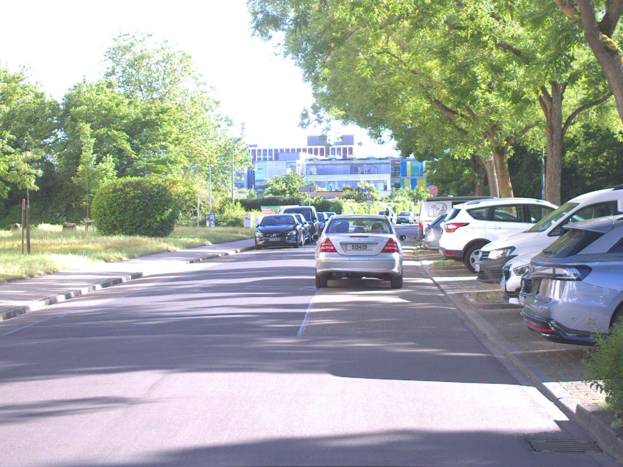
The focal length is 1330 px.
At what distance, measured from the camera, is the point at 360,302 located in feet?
77.3

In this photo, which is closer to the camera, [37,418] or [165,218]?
[37,418]

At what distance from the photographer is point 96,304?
24.5 meters

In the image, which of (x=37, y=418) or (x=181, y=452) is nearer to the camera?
(x=181, y=452)

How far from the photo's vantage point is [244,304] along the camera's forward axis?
23215mm

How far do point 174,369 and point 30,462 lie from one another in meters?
5.03

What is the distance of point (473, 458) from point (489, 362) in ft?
18.8

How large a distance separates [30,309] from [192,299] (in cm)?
325

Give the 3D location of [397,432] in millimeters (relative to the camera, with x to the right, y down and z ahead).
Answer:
(641, 1474, 9960)

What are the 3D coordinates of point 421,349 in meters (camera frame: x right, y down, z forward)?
(1.31, 1.36, 15.77)

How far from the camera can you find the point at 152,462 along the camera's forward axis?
8.39 meters

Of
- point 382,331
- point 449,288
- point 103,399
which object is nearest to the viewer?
point 103,399

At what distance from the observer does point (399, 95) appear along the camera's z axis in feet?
156

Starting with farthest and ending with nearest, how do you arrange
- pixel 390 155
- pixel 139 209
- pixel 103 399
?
1. pixel 139 209
2. pixel 390 155
3. pixel 103 399

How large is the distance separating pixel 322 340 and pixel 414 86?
89.8 feet

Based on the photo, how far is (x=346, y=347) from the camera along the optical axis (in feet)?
51.9

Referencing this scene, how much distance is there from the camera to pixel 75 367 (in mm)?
14013

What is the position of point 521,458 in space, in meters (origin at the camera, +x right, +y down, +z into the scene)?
(1.41, 1.51, 8.99)

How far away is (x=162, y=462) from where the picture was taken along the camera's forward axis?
27.4ft

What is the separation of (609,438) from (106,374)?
5682 millimetres

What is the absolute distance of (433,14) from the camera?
3189cm

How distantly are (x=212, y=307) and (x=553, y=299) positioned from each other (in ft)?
31.9

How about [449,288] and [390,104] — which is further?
[390,104]
